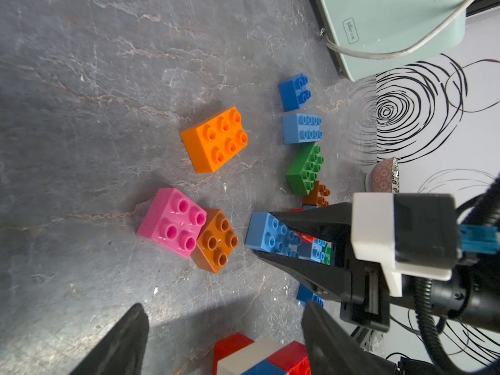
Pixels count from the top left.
A string stretched from the pink brick near (174, 220) to the orange brick near (213, 140) would measure 6 centimeters.
The width across the orange brick near (213, 140) works out to 3 centimeters.
The span of the pink brick near (174, 220) from edge to edge is 4 centimeters.
The physical length of the orange brick near (213, 140) comes to roughly 5 centimeters.
